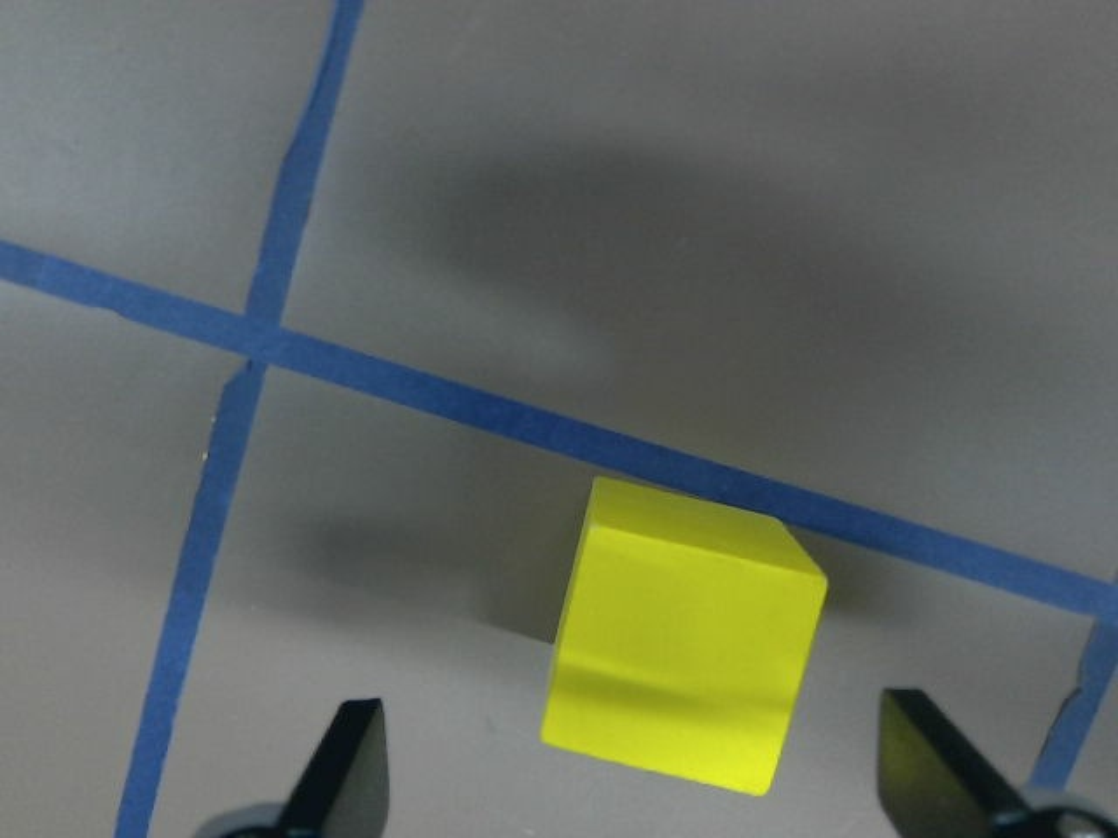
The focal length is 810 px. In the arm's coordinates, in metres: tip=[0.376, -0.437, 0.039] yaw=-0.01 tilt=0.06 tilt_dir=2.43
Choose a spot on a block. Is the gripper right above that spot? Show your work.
Block: at (680, 638)
Going straight down, the gripper lands at: (626, 712)
Gap right in the image ≈ 0.010 m
Gap up in the image ≈ 0.017 m
Image right, in the arm's axes = (cos(yaw), sin(yaw)) = (cos(-0.01), sin(-0.01)) = (1.000, -0.010)
Image up, in the arm's axes = (-sin(yaw), cos(yaw)) = (0.010, 1.000)
Move = gap right · image right + gap up · image up = 0.010 · (1.000, -0.010) + 0.017 · (0.010, 1.000) = (0.010, 0.017) m
Goal = tip + move = (0.376, -0.437) + (0.010, 0.017) = (0.386, -0.420) m
Distance to move = √(0.010² + 0.017²) = 0.01972 m
Lined up (within 0.02 m)? 0.01972 < 0.02, so yes
